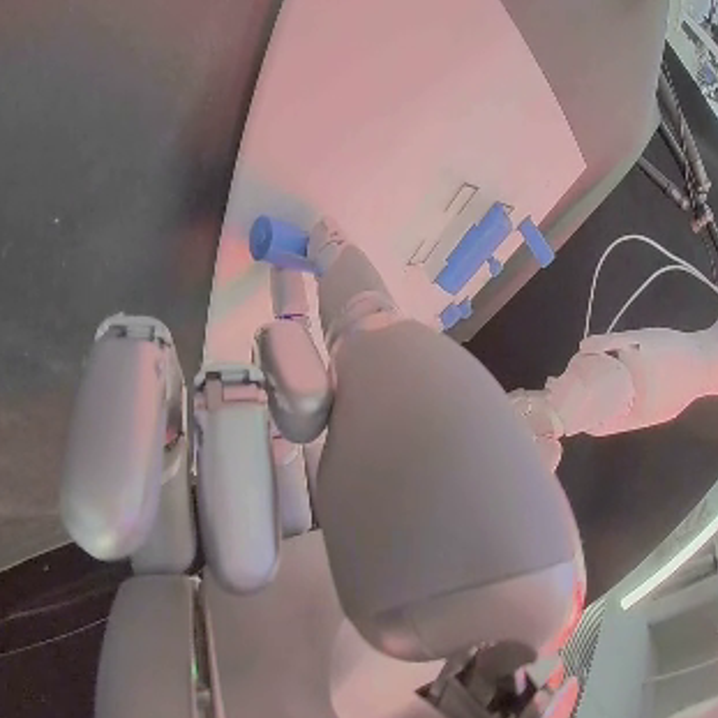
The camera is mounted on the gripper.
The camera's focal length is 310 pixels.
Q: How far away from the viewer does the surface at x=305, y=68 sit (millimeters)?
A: 72
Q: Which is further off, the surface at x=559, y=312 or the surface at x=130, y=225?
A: surface at x=559, y=312
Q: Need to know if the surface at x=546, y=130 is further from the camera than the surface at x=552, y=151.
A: No
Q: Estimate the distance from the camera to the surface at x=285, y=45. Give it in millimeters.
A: 64
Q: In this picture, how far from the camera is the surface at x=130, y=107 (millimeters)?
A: 55
